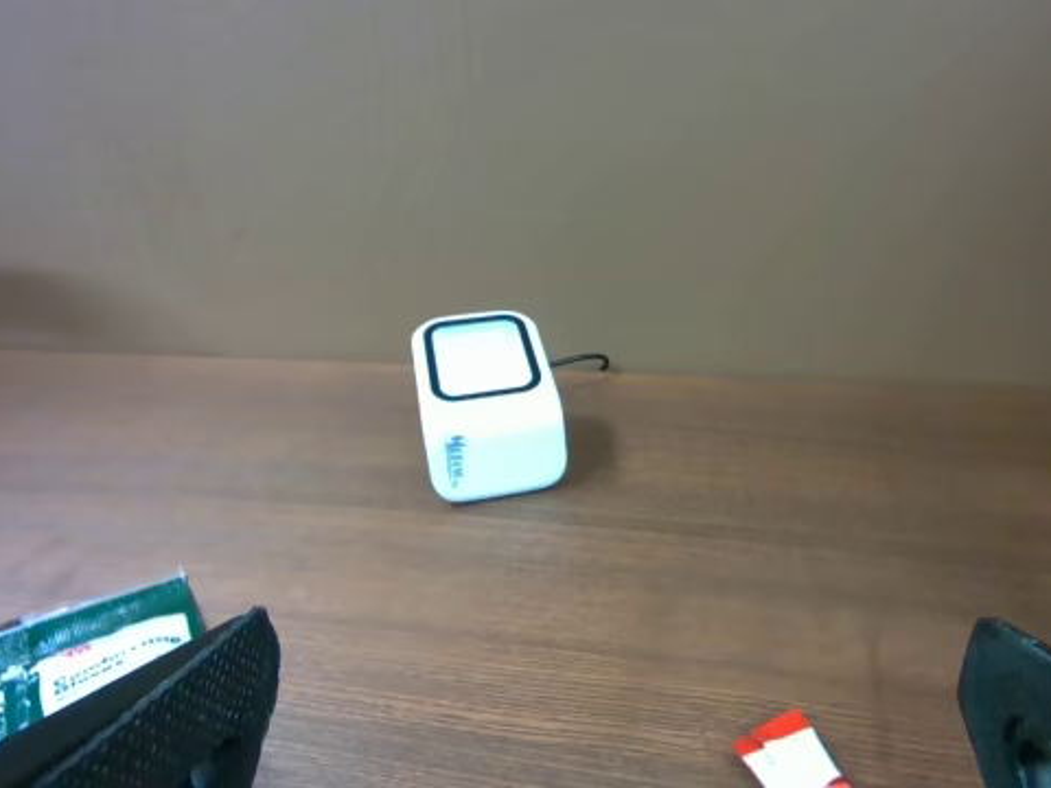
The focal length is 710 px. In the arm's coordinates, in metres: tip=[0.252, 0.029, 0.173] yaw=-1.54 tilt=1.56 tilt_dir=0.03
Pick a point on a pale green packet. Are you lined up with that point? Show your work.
Pale green packet: at (20, 668)
Where the gripper would land if lowered straight down: below the picture
Gap right in the picture ≈ -0.277 m
Gap up in the picture ≈ 0.164 m
Picture right, in the arm's axes = (cos(yaw), sin(yaw)) = (cos(-1.54), sin(-1.54)) = (0.031, -1.000)
Picture up, in the arm's axes = (-sin(yaw), cos(yaw)) = (1.000, 0.031)
Move = gap right × picture right + gap up × picture up = -0.277 × (0.031, -1.000) + 0.164 × (1.000, 0.031) = (0.155, 0.282) m
New position = tip + move = (0.252, 0.029) + (0.155, 0.282) = (0.407, 0.311) m
Distance to move = √(0.155² + 0.282²) = 0.322 m
Lined up (within 0.02 m)? 0.322 ≥ 0.02, so no
